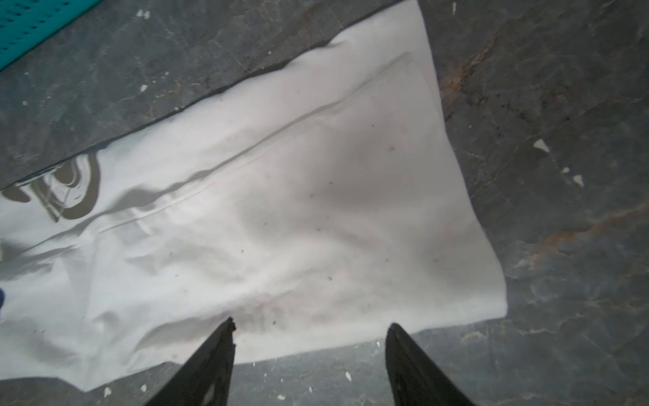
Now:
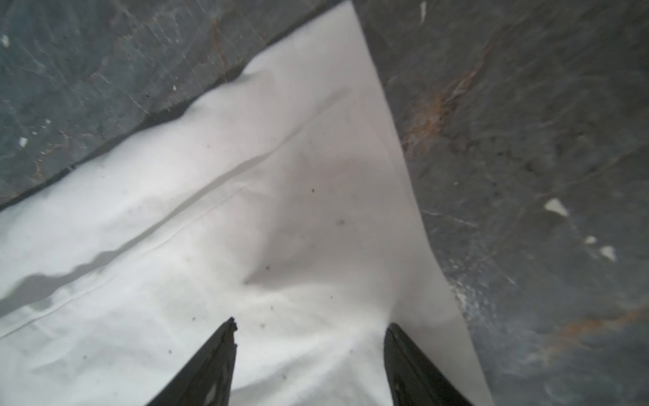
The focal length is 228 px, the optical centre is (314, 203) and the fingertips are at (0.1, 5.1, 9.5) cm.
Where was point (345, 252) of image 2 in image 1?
[390, 174]
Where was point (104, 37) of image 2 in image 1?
[223, 15]
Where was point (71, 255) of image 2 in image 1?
[172, 174]
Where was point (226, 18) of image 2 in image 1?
[315, 6]
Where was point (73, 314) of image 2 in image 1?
[167, 218]
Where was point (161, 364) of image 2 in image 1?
[234, 260]
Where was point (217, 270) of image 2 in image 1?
[290, 185]
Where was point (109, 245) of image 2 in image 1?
[206, 165]
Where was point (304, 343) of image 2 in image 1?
[350, 245]
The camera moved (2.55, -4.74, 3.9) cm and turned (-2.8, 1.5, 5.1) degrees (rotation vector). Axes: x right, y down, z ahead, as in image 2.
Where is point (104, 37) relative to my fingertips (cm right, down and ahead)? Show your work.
Same point in image 1: (223, 15)
Lens distortion: small
Corrected for the turn = (223, 15) rotated by (2.8, -1.5, -5.1) degrees = (194, 3)
Parallax in x = 194 - 104 = 90 px
Pixels from centre = 194 - 314 = -120 px
Depth = (focal length * move right - pixels from centre * move ahead) / parallax = (228 * 2.55 - (-120) * 3.9) / 90 = (581.4 - (-468)) / 90 = 1049.4 / 90 = 11.7 cm
Right of the camera ≈ -10.8 cm
Down from the camera ≈ -8.0 cm
Offset = (right, down, depth) - fingertips = (-10.8, -8.0, 11.7) - (0.1, 5.1, 9.5) = (-10.9, -13.1, 2.2) cm
Between the fingers? no
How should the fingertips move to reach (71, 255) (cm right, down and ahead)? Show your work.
Same point in image 1: (172, 174)
Lens distortion: small
Corrected for the turn = (172, 174) rotated by (2.8, -1.5, -5.1) degrees = (160, 175)
Parallax in x = 160 - 71 = 89 px
Pixels from centre = 160 - 314 = -154 px
Depth = (focal length * move right - pixels from centre * move ahead) / parallax = (228 * 2.55 - (-154) * 3.9) / 89 = (581.4 - (-600.6)) / 89 = 1182 / 89 = 13.3 cm
Right of the camera = (x - centre x) * depth / focal length = (71 - 314) * 13.3 / 228 = -14.2 cm
Down from the camera = (y - centre y) * depth / focal length = (255 - 203) * 13.3 / 228 = 3.0 cm
Offset = (right, down, depth) - fingertips = (-14.2, 3.0, 13.3) - (0.1, 5.1, 9.5) = (-14.3, -2.1, 3.8) cm
Between the fingers? no
